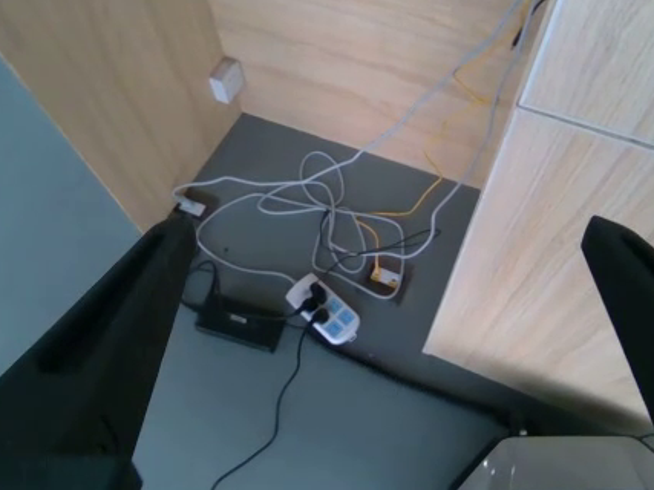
depth from camera for point (235, 346)
Use cm.

The distance between the lens and point (235, 346) is 108.2 cm.

Determine the distance from point (372, 3) to point (530, 88). Use cm.

distance from point (372, 3) to point (530, 88) is roughly 60.4 cm

How far does point (111, 207) lie from the point of view of this shot? Use cm.

The distance from the camera to point (111, 207) comes out to 126.9 cm.

How far into the scene is point (408, 359), counting from the camera? Use cm.

Seen from the camera, point (408, 359) lies at a depth of 104.4 cm.

Could you check if point (210, 224) is closer to the camera than 90 cm?

No

Find the depth of point (372, 3). Use cm.

In camera coordinates, point (372, 3) has a depth of 91.6 cm.

